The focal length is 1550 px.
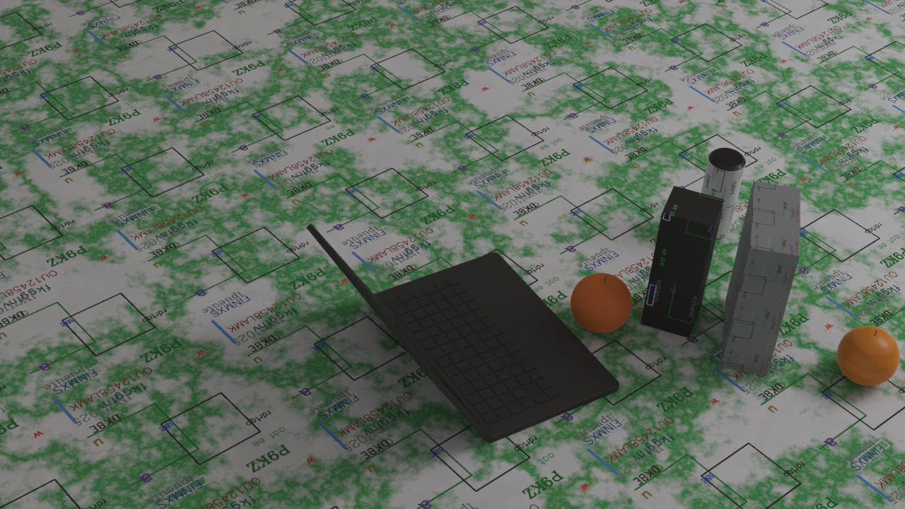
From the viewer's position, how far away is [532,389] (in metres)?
2.006

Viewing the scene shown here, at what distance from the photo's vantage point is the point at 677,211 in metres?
2.012

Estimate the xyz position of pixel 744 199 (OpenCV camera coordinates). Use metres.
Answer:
(0.444, -0.084, 2.365)

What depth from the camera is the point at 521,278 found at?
2172 mm

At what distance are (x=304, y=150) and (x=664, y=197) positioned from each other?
55.4 centimetres

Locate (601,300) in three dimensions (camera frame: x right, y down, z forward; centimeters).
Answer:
(19.8, 6.1, 206.4)

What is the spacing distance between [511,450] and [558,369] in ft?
0.498

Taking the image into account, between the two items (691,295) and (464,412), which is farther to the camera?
(691,295)

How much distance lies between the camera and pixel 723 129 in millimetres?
2502

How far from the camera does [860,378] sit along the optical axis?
2.035 metres

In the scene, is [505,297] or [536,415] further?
[505,297]

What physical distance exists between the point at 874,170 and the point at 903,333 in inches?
14.88

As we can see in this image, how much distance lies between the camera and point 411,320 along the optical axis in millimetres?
2091

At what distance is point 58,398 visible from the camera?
6.424 feet

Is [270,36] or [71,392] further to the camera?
[270,36]

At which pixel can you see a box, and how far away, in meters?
(681, 261), 2.042 meters

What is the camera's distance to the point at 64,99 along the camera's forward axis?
245.1 cm

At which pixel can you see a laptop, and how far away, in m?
[488,343], 2.065 m

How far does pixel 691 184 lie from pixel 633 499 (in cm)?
65.6
